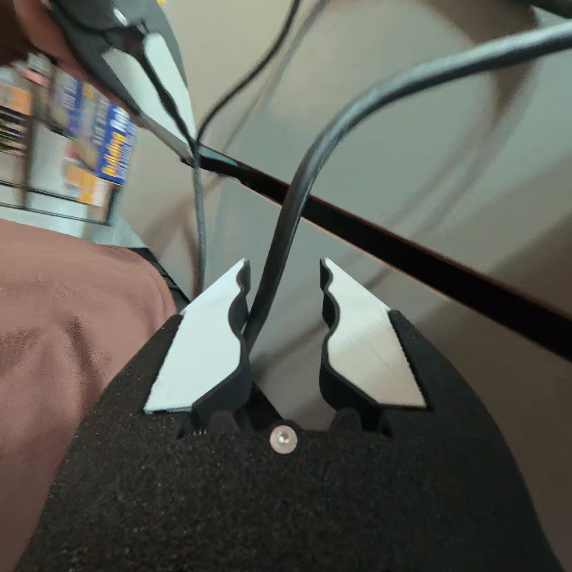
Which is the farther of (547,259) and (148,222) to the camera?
(148,222)

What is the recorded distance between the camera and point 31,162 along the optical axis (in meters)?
2.073

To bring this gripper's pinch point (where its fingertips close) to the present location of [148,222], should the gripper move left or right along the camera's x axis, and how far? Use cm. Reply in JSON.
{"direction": "left", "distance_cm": 22.6}

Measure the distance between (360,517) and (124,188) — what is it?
22.96 inches

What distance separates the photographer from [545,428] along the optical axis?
115 millimetres

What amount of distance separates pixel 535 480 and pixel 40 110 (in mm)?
3058

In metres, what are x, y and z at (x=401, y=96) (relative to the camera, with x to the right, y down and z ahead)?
(0.048, -0.078, 0.100)

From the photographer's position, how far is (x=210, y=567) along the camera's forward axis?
3.6 centimetres

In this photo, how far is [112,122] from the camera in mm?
426

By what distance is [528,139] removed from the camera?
0.122 metres

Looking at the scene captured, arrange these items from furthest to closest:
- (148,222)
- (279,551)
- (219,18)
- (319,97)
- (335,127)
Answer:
(148,222) → (219,18) → (319,97) → (335,127) → (279,551)

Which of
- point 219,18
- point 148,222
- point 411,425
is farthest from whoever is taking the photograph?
point 148,222

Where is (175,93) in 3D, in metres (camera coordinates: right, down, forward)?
(-0.108, -0.189, 0.235)

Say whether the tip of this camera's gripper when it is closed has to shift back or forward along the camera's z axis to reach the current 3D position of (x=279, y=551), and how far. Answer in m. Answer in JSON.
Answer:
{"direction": "back", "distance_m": 0.115}

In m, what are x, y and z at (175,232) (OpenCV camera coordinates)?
(-0.158, -0.076, 0.341)

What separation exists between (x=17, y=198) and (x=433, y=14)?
3.329 m

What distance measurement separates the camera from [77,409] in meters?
0.201

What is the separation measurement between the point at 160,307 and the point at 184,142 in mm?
195

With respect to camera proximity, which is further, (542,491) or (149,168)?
(149,168)

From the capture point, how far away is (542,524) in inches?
4.49

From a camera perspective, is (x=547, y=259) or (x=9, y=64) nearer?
(x=547, y=259)

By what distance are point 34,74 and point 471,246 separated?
4.819 feet

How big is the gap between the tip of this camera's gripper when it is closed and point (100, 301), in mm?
232

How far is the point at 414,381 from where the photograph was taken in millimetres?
68

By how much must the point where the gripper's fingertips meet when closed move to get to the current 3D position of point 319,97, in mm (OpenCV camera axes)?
(28, -142, 45)

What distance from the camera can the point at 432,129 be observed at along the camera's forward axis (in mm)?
148

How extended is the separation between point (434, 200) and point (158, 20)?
0.917 ft
